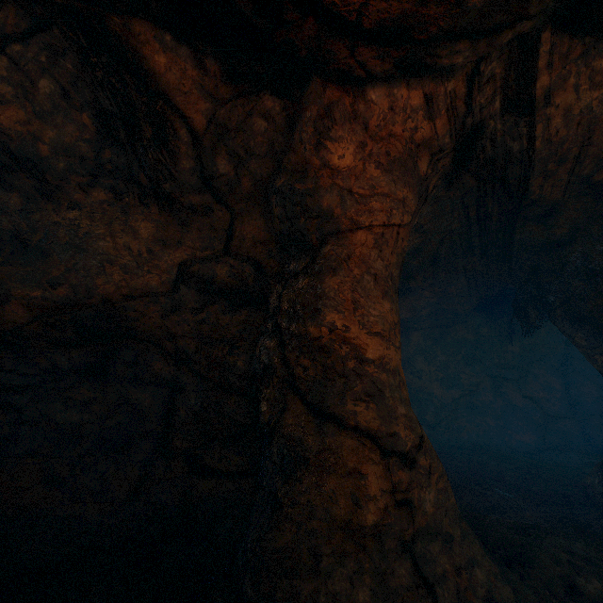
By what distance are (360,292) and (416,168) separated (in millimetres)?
1709

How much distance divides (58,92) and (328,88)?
2.90m

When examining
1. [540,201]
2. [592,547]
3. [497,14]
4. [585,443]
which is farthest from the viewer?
[585,443]

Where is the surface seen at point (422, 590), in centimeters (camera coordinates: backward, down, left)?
(-233, 224, -94)

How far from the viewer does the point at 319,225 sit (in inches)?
139

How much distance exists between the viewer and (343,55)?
2852 millimetres

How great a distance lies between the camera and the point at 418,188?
11.9 feet

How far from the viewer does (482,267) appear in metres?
7.54

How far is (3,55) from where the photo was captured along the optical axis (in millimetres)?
3031

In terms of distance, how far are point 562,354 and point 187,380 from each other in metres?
14.0

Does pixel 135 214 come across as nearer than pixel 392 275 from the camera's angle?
No

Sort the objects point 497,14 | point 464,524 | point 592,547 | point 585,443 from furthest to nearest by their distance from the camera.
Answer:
point 585,443
point 592,547
point 464,524
point 497,14

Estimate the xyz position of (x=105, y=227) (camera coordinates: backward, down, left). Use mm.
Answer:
(-3672, -901, 2381)

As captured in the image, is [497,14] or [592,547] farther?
[592,547]

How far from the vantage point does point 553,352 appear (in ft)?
37.2

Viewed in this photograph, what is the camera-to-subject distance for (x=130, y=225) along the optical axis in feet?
12.3

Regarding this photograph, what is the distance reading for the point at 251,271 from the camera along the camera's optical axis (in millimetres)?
4070

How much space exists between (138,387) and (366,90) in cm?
446

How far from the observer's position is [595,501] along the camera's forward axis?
17.4 ft

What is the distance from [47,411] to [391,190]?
4460 millimetres

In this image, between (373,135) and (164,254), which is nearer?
(373,135)

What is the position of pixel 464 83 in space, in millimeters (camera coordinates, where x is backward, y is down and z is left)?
(-3102, -2244, -1682)

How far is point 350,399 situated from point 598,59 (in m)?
4.24
